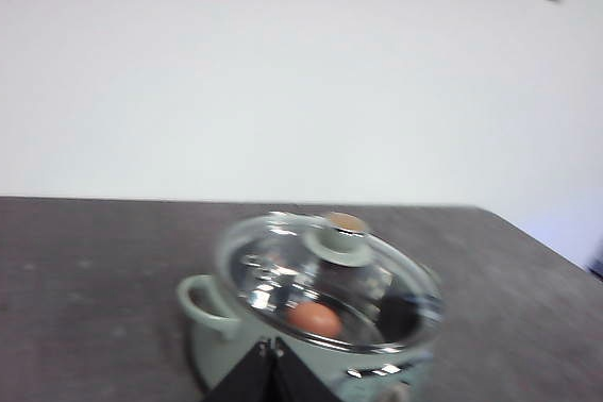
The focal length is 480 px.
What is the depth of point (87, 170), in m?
0.791
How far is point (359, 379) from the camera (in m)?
0.403
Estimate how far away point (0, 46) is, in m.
0.653
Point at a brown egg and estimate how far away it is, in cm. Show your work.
Location: (316, 318)
Endpoints: (288, 311), (341, 325)
Apparent size = sqrt((341 - 288)**2 + (325 - 311)**2) = 55 px
Physical size ~ 5.9 cm
Distance = focal length * physical size / apparent size = 480 * 5.9 / 55 = 51.5 cm
